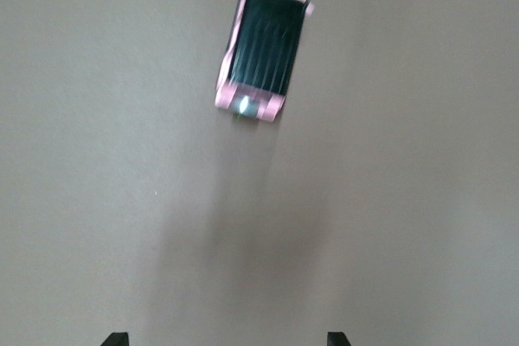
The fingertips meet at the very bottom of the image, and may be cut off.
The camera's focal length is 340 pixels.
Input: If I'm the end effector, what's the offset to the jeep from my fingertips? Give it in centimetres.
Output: 2.0 right, 17.5 up, 11.5 forward
